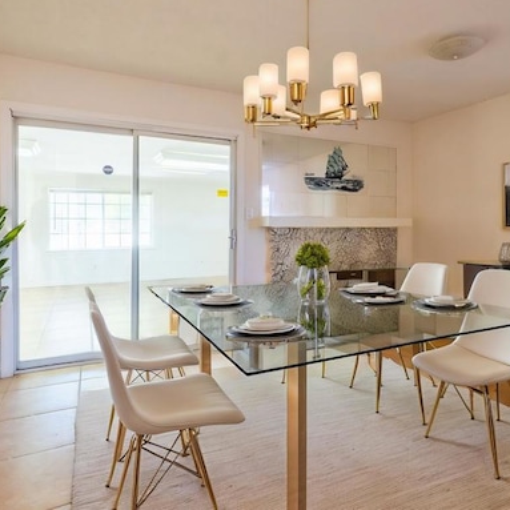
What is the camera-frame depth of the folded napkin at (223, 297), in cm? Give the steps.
Edge pixels: (206, 297), (240, 297)
Actual span parallel to the image plane ≈ 19.0 cm
Apparent span = 240 − 206 = 34 px
Focal length ≈ 410 px
Distance = focal length × actual span ÷ apparent span = 410 × 19.0 ÷ 34 = 229.1 cm
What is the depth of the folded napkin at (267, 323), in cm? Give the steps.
Edge pixels: (243, 325), (286, 322)
Actual span parallel to the image plane ≈ 17.5 cm
Apparent span = √((286 − 243)² + (325 − 322)²) = 43 px
Distance = focal length × actual span ÷ apparent span = 410 × 17.5 ÷ 43 = 166.9 cm
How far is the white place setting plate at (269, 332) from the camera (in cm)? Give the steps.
Edge pixels: (230, 331), (297, 329)
Actual span parallel to the image plane ≈ 26.7 cm
Apparent span = √((297 − 230)² + (331 − 329)²) = 67 px
Distance = focal length × actual span ÷ apparent span = 410 × 26.7 ÷ 67 = 163.4 cm
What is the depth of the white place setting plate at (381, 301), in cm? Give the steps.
Edge pixels: (356, 300), (405, 300)
Actual span parallel to the image plane ≈ 27.7 cm
Apparent span = 405 − 356 = 49 px
Distance = focal length × actual span ÷ apparent span = 410 × 27.7 ÷ 49 = 231.8 cm
